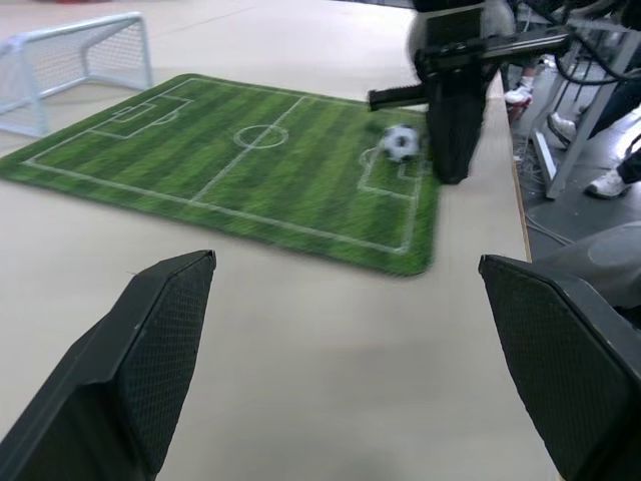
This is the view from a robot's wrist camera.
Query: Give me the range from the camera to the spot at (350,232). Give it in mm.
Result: 186 millimetres
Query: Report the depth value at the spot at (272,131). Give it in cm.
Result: 27 centimetres
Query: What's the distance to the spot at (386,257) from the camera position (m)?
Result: 0.17 metres
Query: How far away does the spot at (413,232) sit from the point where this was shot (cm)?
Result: 19 centimetres
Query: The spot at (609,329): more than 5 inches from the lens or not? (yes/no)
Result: no
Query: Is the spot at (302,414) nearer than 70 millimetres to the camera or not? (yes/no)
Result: no
